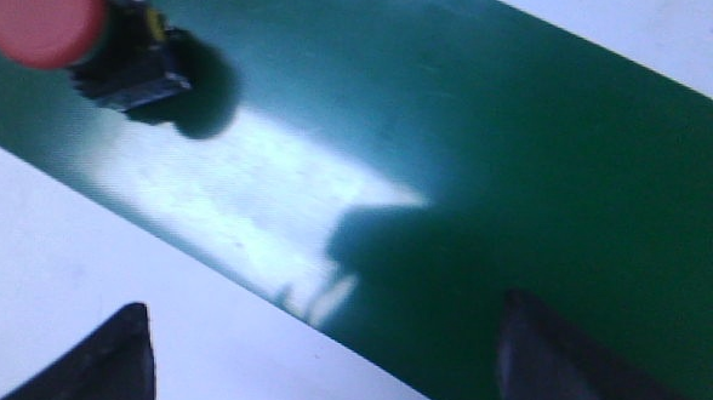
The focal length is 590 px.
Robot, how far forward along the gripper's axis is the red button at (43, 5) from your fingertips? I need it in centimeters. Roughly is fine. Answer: 5 centimeters along the approach axis.
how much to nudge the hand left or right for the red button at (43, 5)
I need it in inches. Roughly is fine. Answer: My estimate is 3 inches to the left.
